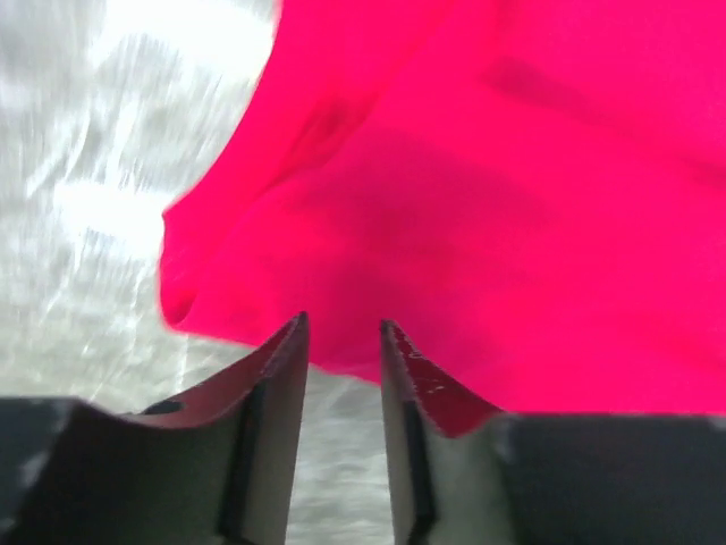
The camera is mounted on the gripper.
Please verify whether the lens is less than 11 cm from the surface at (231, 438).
yes
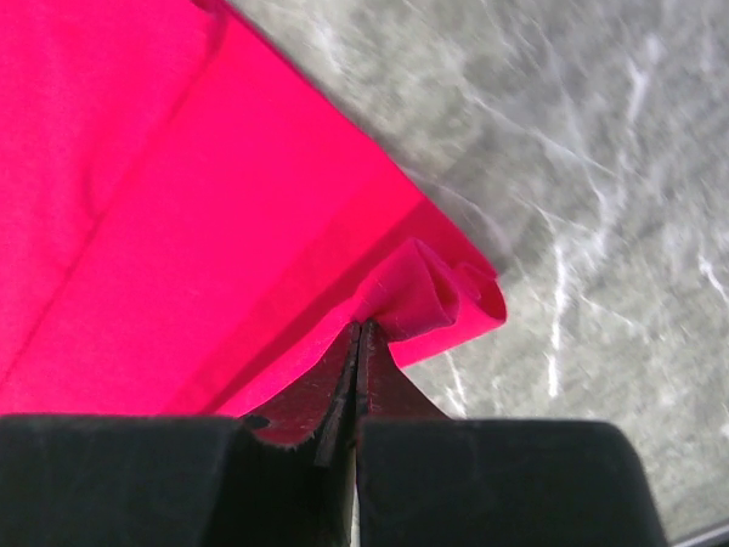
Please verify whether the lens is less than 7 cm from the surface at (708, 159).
no
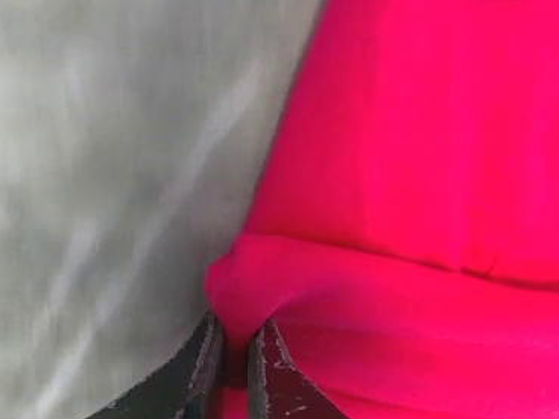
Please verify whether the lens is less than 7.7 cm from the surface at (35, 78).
no
